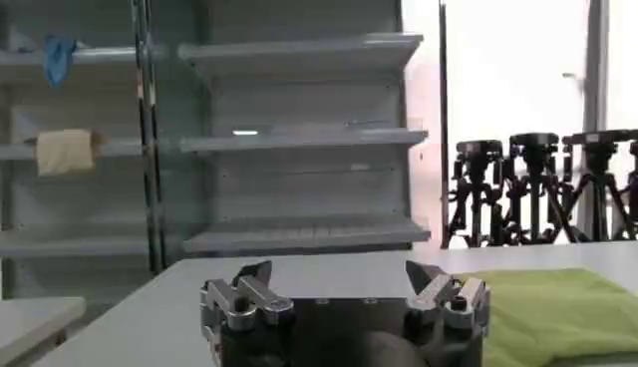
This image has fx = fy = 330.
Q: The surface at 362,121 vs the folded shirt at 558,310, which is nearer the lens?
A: the folded shirt at 558,310
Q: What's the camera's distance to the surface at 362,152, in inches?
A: 59.8 in
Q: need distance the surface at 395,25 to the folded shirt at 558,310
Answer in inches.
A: 58.2 in
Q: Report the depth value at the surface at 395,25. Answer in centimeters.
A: 154.9 cm
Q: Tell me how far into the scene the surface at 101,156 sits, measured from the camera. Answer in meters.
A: 1.187 m
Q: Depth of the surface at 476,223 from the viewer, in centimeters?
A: 128.6 cm
